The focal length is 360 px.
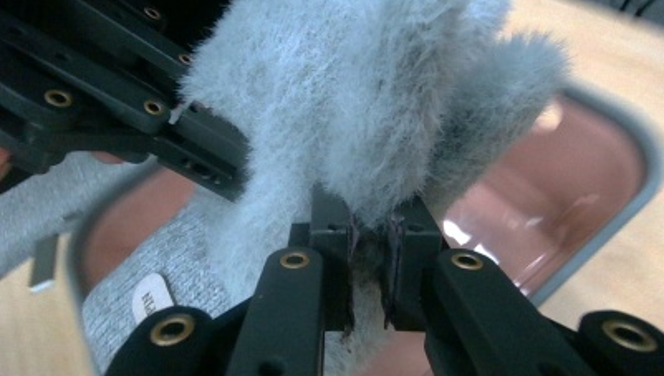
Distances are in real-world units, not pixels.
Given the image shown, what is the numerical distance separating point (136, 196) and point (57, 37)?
0.462 ft

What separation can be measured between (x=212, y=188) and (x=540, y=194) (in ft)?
0.717

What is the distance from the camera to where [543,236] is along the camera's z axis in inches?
9.30

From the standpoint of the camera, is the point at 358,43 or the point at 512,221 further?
the point at 512,221

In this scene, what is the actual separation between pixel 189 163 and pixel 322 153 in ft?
0.146

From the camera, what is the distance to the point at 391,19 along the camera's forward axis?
0.077 m

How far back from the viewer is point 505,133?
0.095 meters

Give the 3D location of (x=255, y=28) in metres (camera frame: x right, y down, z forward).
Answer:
(-0.023, -0.047, 0.106)

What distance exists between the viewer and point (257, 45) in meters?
0.106

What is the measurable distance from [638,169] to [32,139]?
22.8 cm

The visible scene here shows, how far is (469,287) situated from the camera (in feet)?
0.207

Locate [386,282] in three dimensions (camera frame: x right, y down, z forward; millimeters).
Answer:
(13, 23, 89)

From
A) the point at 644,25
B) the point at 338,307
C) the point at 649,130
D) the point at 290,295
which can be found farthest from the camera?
the point at 644,25

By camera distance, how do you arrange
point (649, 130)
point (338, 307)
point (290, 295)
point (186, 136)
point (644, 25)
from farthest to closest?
1. point (644, 25)
2. point (649, 130)
3. point (186, 136)
4. point (338, 307)
5. point (290, 295)

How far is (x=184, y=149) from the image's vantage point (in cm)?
10.7

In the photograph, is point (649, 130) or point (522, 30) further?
point (522, 30)

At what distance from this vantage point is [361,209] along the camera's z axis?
91mm

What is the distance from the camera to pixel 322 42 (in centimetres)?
8.9

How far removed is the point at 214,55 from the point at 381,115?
0.061 metres

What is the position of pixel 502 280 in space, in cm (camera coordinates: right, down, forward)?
(3.1, 1.7, 6.5)

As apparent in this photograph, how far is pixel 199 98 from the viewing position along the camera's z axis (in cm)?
11.4

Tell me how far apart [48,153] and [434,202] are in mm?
102

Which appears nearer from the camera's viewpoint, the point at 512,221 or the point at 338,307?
the point at 338,307
